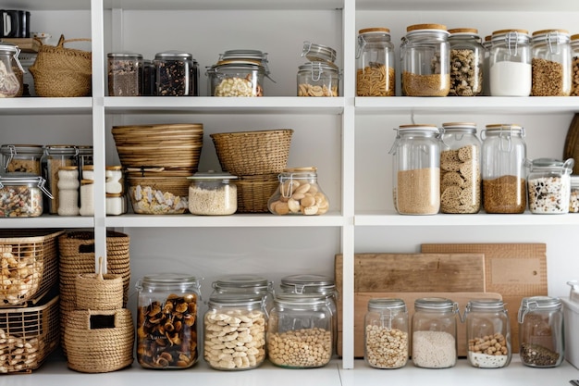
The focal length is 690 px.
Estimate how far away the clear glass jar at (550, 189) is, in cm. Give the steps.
Edge pixels: (549, 158), (549, 214)
Real span ≈ 17.0 cm
Span in pixels = 214 - 158 = 56 px
Distance = focal length × real span / span in pixels = 690 × 17.0 / 56 = 209.5 cm
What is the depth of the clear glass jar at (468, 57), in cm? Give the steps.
Edge pixels: (466, 27), (466, 96)
Real span ≈ 20.9 cm
Span in pixels = 96 - 27 = 69 px
Distance = focal length × real span / span in pixels = 690 × 20.9 / 69 = 209.0 cm
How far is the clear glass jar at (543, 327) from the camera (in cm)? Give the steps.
Edge pixels: (539, 296), (542, 367)
Real span ≈ 22.4 cm
Span in pixels = √((542 - 539)² + (367 - 296)²) = 71 px
Distance = focal length × real span / span in pixels = 690 × 22.4 / 71 = 217.7 cm
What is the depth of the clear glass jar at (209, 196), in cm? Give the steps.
Edge pixels: (188, 193), (237, 193)
Real span ≈ 15.0 cm
Span in pixels = 237 - 188 = 49 px
Distance = focal length × real span / span in pixels = 690 × 15.0 / 49 = 211.2 cm
